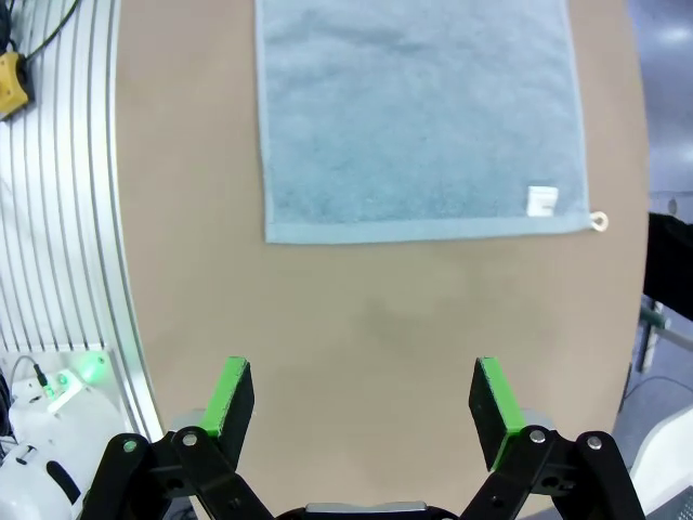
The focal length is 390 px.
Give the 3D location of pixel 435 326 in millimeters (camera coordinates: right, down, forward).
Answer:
(87, 57, 382)

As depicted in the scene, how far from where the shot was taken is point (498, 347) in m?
0.397

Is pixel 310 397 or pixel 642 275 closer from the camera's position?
pixel 310 397

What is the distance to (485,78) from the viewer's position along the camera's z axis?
0.335 metres

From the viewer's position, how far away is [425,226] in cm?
35.8

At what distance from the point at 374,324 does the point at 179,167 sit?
0.760 ft

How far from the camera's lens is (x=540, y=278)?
388 mm

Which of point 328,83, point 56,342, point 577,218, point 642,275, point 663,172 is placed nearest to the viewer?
point 328,83

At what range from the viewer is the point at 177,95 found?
0.305 m

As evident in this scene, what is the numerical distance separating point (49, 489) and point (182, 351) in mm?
246

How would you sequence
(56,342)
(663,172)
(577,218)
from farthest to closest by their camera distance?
(663,172), (56,342), (577,218)

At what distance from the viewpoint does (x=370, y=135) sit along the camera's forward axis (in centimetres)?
33.5

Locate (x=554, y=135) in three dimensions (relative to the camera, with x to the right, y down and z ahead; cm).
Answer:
(21.6, -13.9, 35.6)

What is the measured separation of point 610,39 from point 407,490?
1.992ft

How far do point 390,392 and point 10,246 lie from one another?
572 millimetres

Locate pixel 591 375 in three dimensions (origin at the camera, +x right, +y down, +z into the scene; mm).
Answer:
(316, 138, 430)

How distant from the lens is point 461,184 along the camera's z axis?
1.162ft

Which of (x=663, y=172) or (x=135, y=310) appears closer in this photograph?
(x=135, y=310)

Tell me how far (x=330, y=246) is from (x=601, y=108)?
0.347 metres

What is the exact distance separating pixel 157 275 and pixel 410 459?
33.7cm

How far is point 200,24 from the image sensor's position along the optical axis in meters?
0.293

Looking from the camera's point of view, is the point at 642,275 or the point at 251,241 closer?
the point at 251,241

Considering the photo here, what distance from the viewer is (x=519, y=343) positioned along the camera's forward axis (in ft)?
1.314
